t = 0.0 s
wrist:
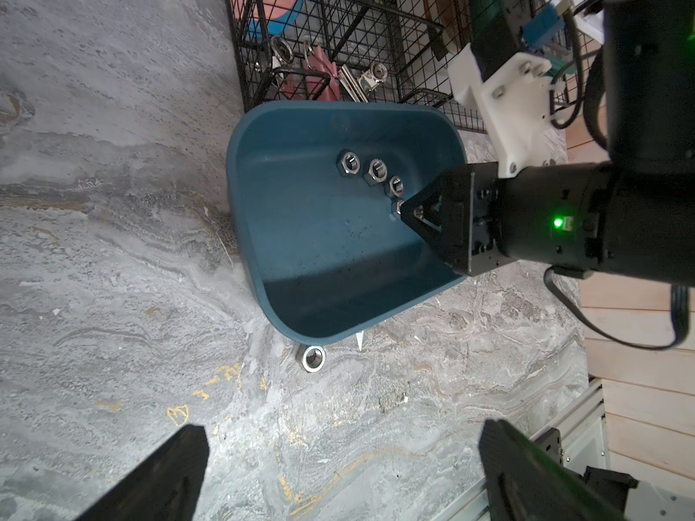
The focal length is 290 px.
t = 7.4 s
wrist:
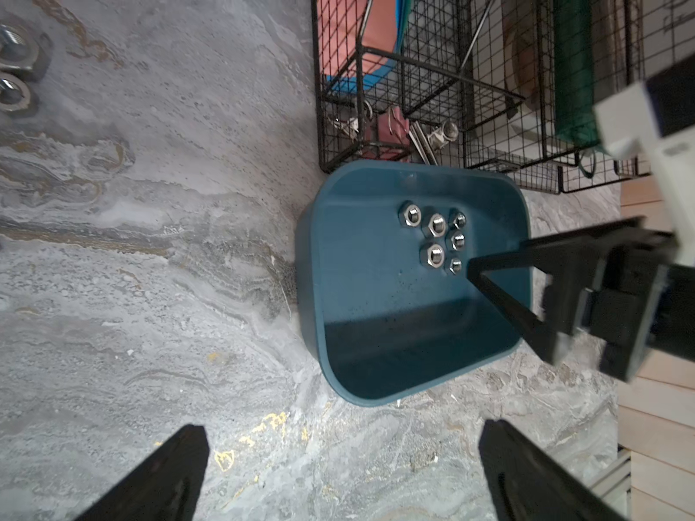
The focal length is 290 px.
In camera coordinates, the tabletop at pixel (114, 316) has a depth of 0.184 metres.
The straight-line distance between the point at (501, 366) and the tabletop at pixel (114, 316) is 0.409 metres.
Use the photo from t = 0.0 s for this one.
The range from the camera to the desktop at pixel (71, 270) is 0.185 metres.
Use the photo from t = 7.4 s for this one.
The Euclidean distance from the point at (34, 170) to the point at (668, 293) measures 0.340 metres.
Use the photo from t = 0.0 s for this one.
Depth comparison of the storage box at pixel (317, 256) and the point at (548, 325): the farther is the point at (548, 325).
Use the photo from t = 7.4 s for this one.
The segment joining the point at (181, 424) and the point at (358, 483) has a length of 0.169 metres.
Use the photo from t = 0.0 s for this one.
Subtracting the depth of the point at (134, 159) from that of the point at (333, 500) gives 0.067 metres.
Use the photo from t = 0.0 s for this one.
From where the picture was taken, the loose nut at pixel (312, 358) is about 0.270 metres away.
